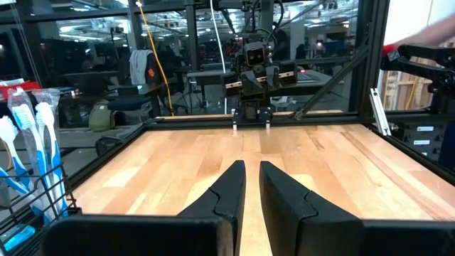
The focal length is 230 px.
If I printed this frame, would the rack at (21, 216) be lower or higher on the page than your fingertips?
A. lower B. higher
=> A
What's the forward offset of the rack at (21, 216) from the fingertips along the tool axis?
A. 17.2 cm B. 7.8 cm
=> A
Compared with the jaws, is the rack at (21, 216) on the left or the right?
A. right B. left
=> B
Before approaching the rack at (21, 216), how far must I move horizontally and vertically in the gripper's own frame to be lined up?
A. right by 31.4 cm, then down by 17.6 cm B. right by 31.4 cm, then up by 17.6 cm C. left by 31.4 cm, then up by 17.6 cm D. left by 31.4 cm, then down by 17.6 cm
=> D
